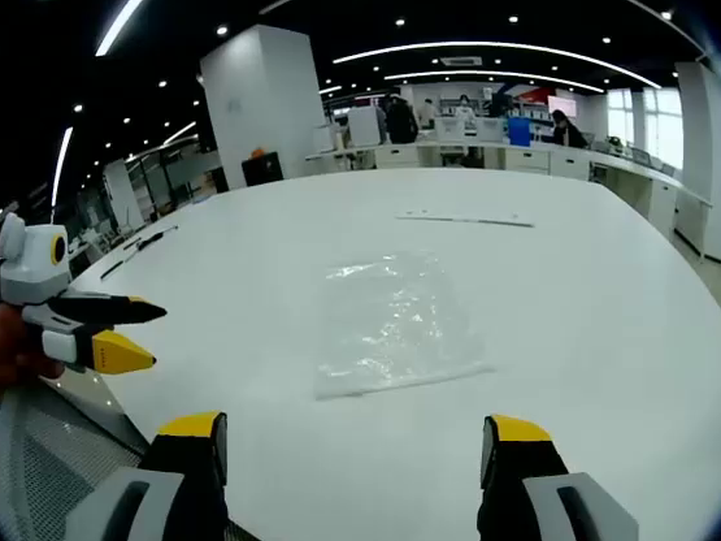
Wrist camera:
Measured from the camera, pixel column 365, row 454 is 172 mm away.
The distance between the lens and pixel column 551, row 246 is 356 mm.
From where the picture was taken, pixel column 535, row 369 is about 201 mm away.
